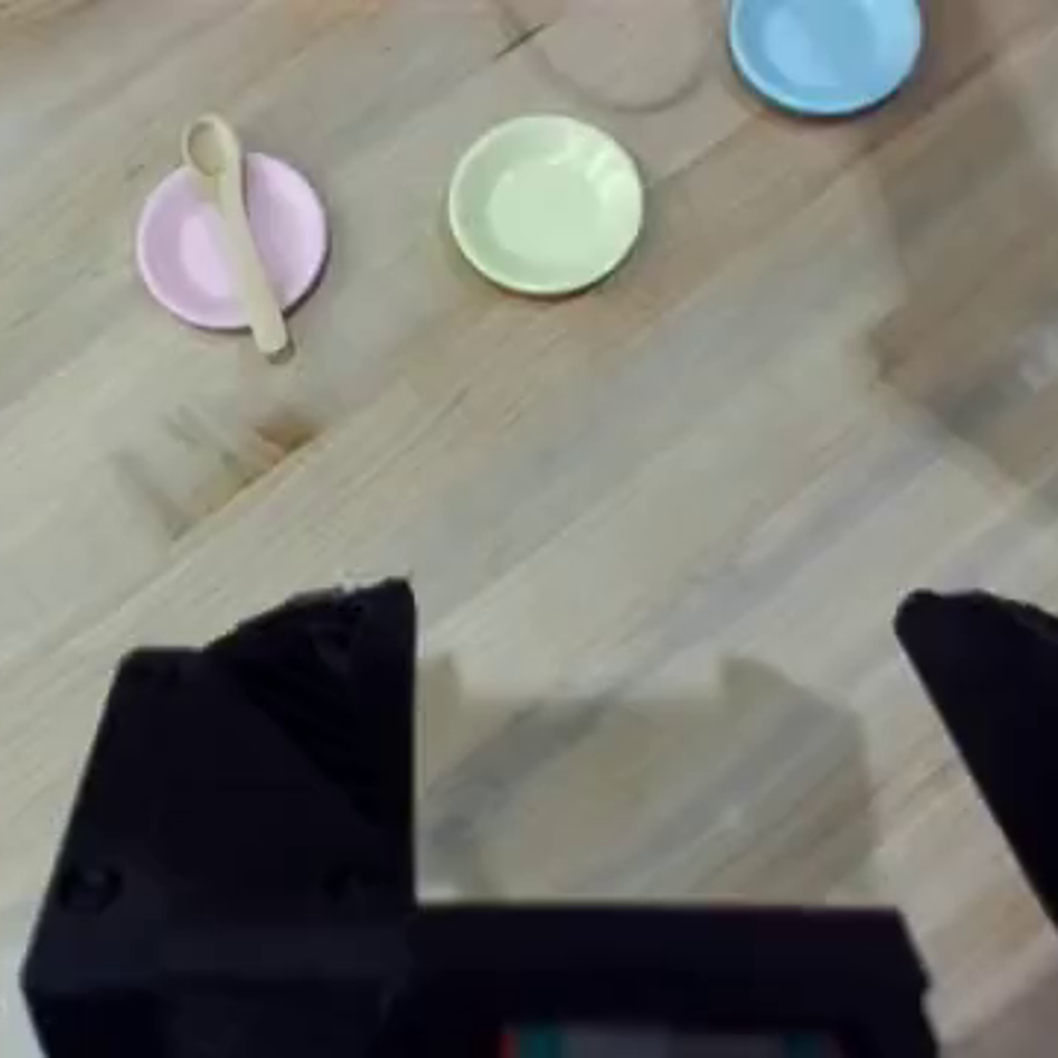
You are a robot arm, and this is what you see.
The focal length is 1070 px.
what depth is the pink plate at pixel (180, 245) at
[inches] about 18 in
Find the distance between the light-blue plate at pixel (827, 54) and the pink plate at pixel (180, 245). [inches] about 11 in
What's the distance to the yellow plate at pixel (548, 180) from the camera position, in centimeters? about 45 cm
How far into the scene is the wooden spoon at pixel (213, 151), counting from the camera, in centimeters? about 46 cm
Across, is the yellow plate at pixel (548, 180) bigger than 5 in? no
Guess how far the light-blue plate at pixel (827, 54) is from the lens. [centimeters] about 45 cm
